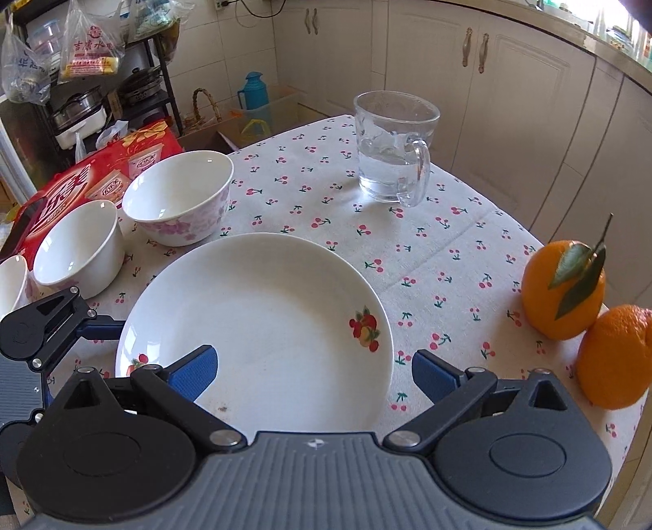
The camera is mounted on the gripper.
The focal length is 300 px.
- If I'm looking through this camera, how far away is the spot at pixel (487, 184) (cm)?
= 91.1
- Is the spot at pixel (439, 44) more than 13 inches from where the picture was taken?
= Yes.
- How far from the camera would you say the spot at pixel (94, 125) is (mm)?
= 851
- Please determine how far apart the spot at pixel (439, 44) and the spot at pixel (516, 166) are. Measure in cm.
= 48.0
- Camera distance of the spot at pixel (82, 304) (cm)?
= 18.2
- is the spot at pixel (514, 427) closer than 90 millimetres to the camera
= Yes.
